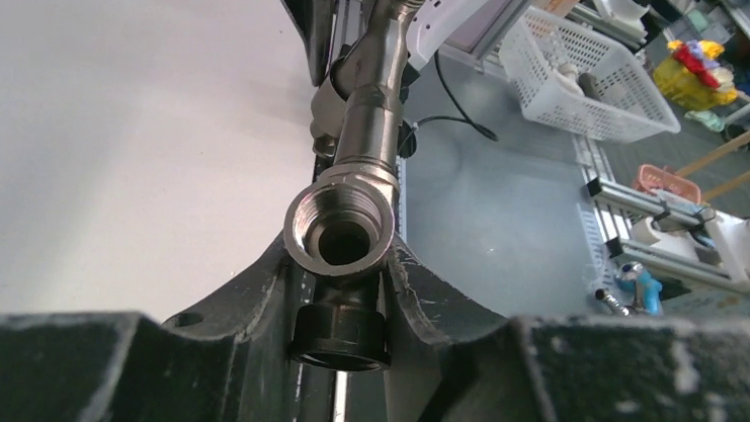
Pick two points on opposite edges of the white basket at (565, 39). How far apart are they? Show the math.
Physical size ≈ 37.2 cm
Edges: (499, 51), (678, 120)
Size in the image = √((678 − 499)² + (120 − 51)²) = 192 px
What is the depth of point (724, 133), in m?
3.413
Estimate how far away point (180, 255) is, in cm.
44.4
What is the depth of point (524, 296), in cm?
59.0
